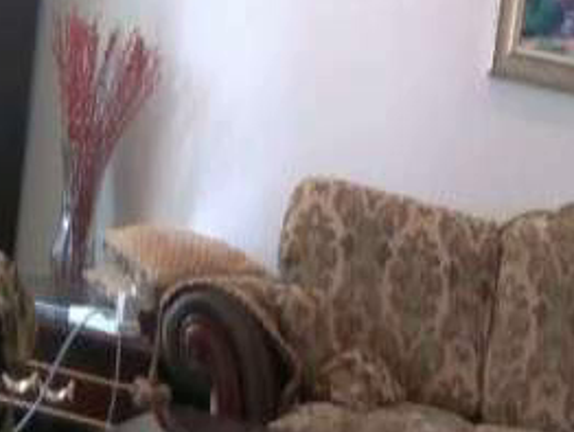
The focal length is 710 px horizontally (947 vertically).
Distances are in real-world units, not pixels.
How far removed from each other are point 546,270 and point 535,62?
64.2 cm

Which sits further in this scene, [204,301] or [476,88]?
[476,88]

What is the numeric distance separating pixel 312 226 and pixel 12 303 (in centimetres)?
106.2

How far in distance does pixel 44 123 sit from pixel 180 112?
0.556 metres

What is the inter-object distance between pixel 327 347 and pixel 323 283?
1.343 ft

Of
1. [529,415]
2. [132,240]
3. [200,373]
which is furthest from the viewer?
[132,240]

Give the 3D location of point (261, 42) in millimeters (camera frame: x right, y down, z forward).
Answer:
(-78, -491, 2845)

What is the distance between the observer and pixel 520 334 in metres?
2.222

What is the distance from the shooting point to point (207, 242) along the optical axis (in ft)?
8.346

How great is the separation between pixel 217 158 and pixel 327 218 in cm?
60.5

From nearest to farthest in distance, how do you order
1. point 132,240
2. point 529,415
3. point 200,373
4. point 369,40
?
1. point 200,373
2. point 529,415
3. point 132,240
4. point 369,40

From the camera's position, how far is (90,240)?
112.29 inches

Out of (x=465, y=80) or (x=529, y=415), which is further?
(x=465, y=80)

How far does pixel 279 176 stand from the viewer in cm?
279.6

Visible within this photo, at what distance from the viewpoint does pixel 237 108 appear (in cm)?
285.6

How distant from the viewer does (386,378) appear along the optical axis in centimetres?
208.8

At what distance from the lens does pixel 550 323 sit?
220.2cm

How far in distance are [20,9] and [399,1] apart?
1.427 m

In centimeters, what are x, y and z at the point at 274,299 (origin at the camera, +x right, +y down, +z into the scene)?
(-2.5, 17.3, 200.0)

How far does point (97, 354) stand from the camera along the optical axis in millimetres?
2046

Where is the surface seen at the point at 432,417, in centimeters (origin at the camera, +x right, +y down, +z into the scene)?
(41.9, 43.4, 199.0)

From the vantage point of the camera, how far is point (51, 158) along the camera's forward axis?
3053mm

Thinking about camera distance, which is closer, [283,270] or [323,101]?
[283,270]
